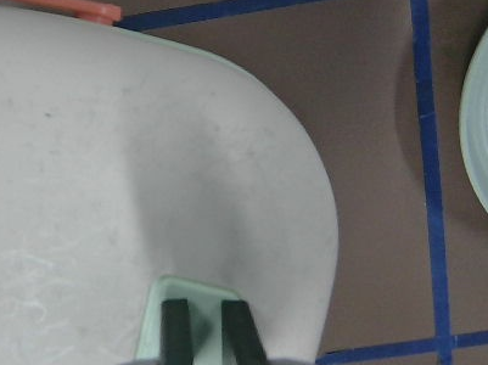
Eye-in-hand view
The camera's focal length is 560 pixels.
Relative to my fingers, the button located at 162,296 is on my left.
